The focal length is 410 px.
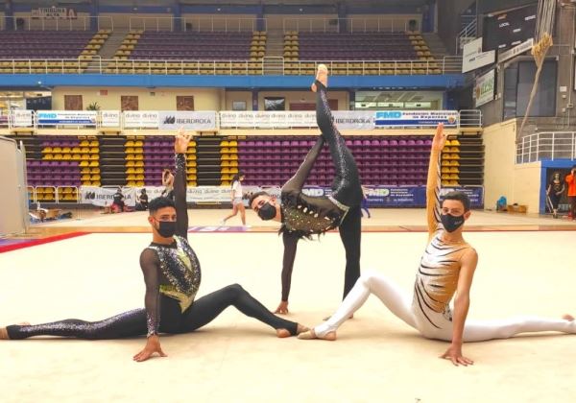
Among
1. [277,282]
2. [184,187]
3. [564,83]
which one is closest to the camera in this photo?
[184,187]

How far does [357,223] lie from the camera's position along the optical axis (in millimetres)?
3664

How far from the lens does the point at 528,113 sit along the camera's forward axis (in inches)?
655

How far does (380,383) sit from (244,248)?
18.2 feet

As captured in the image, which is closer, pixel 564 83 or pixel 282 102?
pixel 564 83

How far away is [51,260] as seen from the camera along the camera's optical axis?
655 centimetres

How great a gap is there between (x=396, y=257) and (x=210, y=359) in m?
4.54

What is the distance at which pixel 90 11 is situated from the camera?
94.1ft

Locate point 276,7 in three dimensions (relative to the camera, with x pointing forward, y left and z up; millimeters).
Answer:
(29250, 778, 13708)

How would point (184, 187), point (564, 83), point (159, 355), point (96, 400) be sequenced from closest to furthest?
point (96, 400) → point (159, 355) → point (184, 187) → point (564, 83)

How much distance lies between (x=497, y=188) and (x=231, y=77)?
1428 centimetres

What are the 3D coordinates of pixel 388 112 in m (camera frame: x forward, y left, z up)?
(19.77, -4.78, 4.23)

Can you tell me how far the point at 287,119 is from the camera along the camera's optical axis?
19.6 metres

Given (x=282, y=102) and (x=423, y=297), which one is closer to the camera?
(x=423, y=297)

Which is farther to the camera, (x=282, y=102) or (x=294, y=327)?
(x=282, y=102)

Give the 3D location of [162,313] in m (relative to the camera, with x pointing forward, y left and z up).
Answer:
(2.94, 0.89, -0.79)

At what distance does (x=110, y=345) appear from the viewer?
293cm

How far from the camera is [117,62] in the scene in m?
23.4

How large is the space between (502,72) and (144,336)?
19.0 m

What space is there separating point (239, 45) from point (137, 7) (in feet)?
28.2

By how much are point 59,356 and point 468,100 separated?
2404 cm

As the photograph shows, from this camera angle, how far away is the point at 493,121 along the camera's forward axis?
18.9 metres

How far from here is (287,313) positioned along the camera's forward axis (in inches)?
149
